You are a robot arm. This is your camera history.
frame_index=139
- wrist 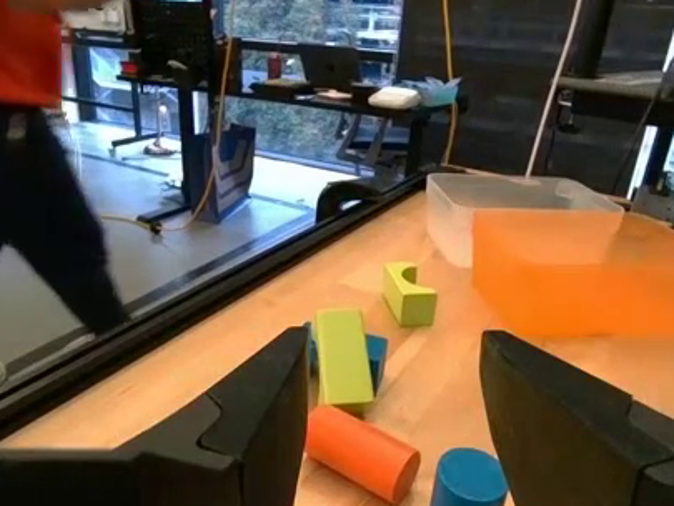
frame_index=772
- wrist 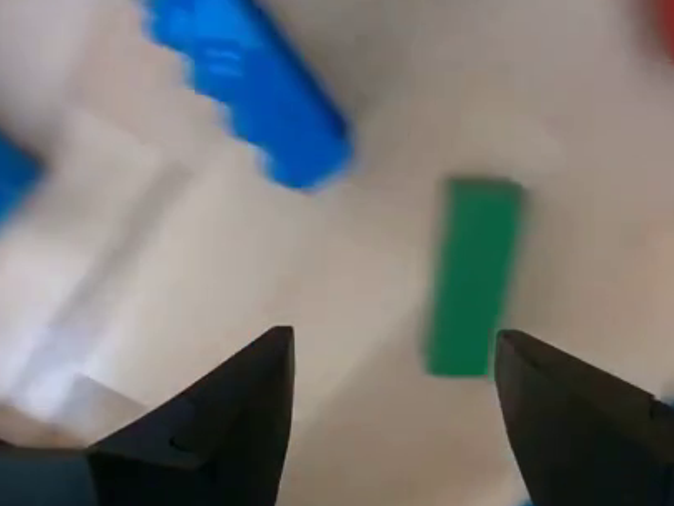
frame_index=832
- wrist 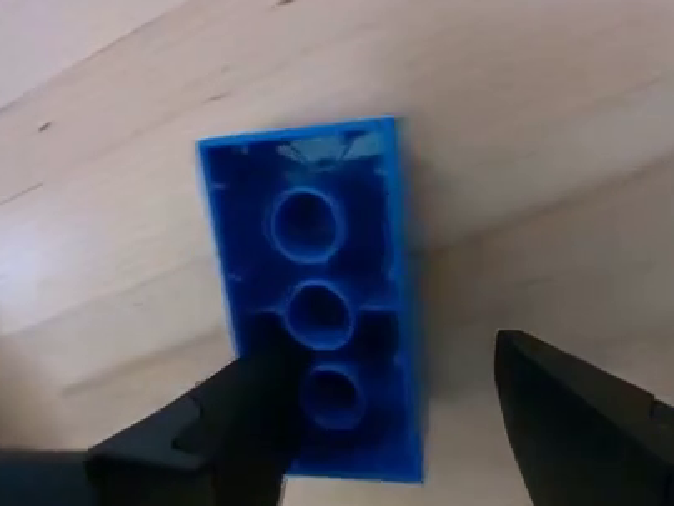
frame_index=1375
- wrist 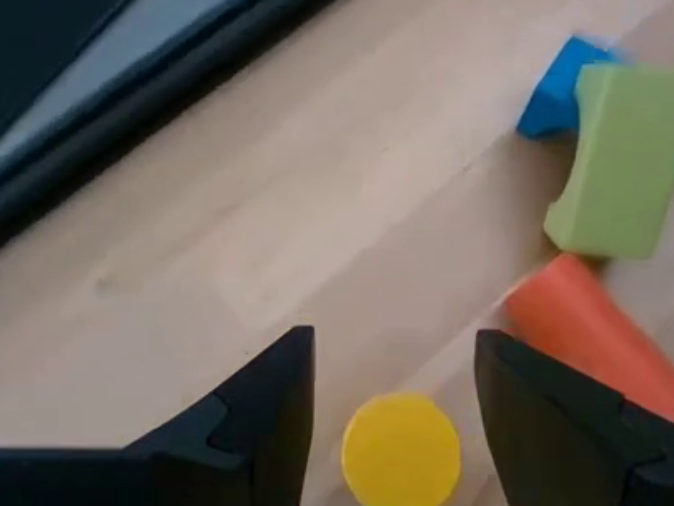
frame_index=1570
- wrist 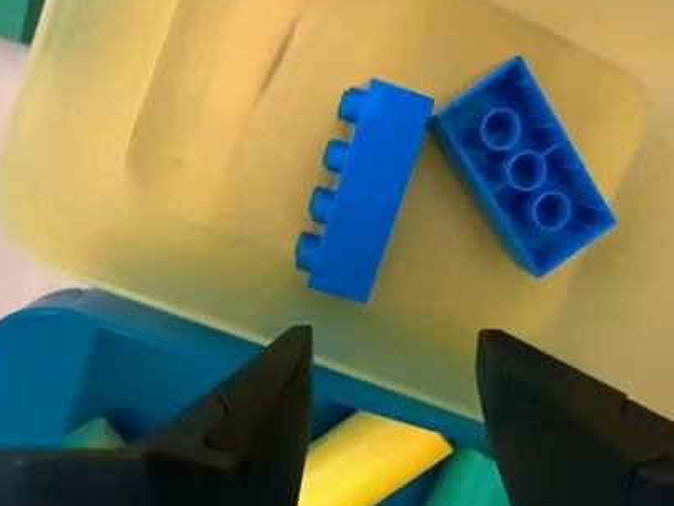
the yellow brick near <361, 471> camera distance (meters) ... 0.18
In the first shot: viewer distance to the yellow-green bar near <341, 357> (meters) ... 0.33
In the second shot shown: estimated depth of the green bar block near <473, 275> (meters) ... 0.18
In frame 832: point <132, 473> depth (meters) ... 0.04
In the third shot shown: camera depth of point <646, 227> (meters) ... 0.10
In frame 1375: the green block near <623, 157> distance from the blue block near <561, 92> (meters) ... 0.04
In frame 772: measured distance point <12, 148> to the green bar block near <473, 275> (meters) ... 0.16
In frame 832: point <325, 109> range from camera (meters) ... 0.11
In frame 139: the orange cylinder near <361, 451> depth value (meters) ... 0.28
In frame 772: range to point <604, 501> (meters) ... 0.07
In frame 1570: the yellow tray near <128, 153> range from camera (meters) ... 0.18
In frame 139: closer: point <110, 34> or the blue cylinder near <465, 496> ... blue cylinder near <465, 496>
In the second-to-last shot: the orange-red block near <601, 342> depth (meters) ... 0.17
